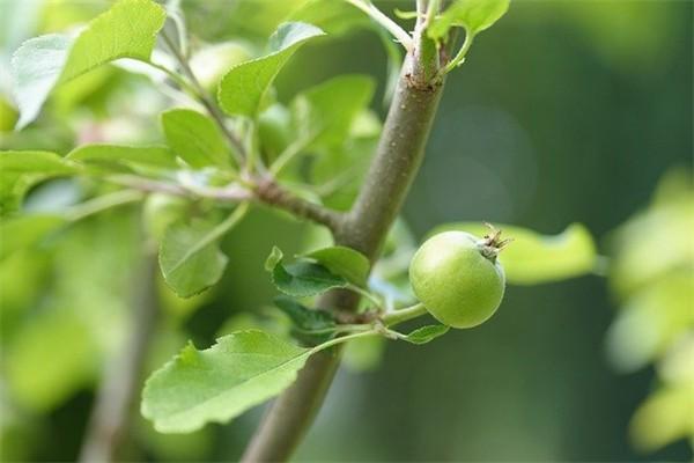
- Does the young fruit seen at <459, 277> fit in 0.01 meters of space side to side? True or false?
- false
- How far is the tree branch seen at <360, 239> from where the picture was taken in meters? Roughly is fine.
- 0.52 meters
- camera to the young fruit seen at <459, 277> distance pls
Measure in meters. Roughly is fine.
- 0.46 meters
